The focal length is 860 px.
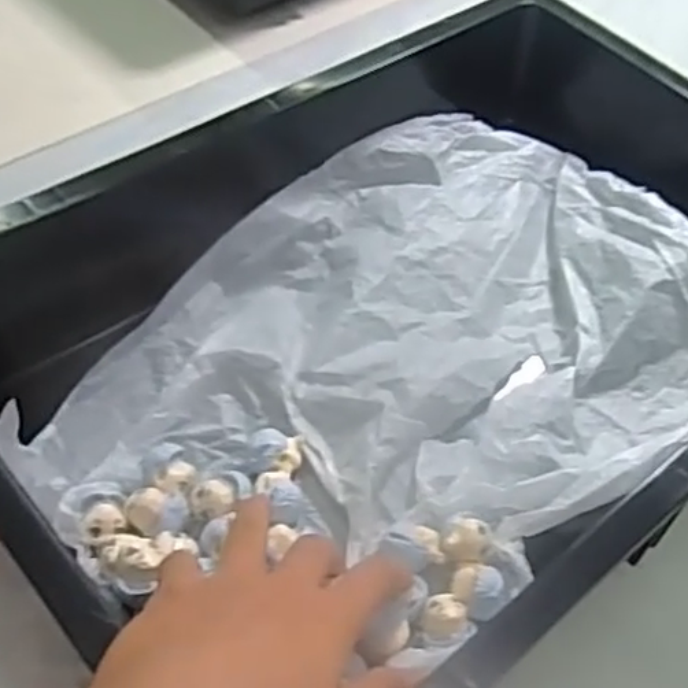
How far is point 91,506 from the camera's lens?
40.5 cm

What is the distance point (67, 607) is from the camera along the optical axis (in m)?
0.31

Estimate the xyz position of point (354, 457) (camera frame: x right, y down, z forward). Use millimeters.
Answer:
(7, 57, 422)

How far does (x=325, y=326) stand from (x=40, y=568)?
0.22 metres

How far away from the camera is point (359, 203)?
537 mm

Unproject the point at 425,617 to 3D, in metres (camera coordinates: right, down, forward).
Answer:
(0.037, 0.121, 0.371)

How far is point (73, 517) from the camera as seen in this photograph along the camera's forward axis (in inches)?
15.52

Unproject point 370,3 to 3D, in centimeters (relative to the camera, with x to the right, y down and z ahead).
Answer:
(2.7, -28.0, 73.7)

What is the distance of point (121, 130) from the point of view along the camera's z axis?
619 mm

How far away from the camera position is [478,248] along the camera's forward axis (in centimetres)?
50.9

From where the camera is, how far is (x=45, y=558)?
32.1 cm

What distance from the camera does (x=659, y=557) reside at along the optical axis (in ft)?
1.38

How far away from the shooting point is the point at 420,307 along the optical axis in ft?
1.61
